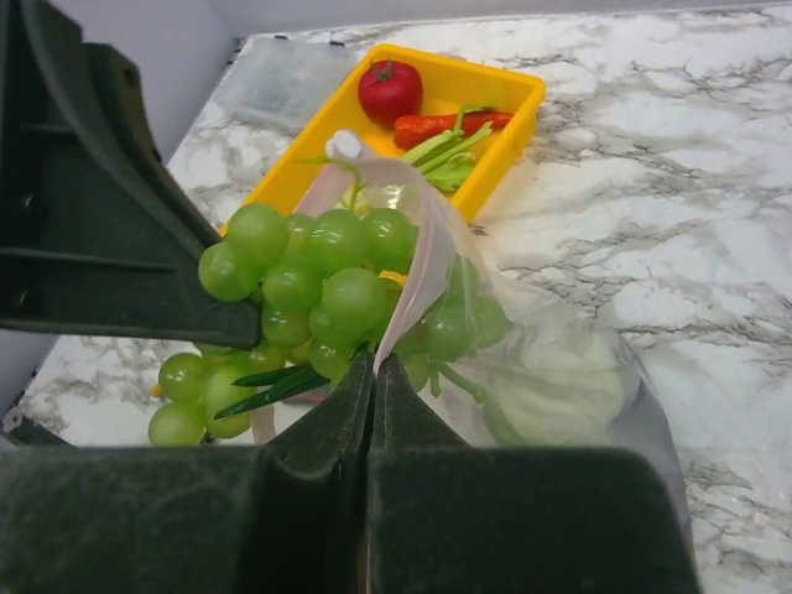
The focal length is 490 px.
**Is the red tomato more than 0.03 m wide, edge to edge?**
Yes.

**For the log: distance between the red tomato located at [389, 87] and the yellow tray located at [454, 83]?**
0.077 m.

